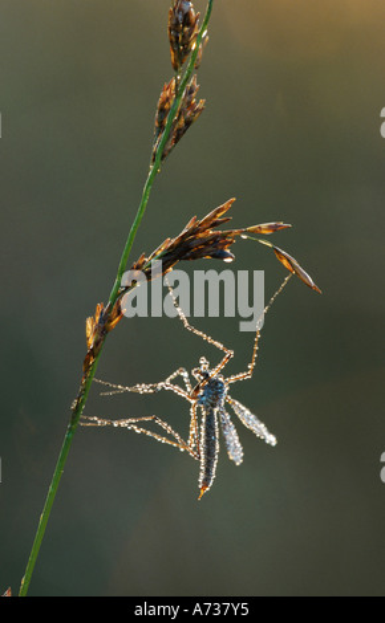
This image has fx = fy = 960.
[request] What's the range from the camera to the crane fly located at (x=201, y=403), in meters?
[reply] 0.105
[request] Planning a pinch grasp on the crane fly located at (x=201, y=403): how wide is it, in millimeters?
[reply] 23
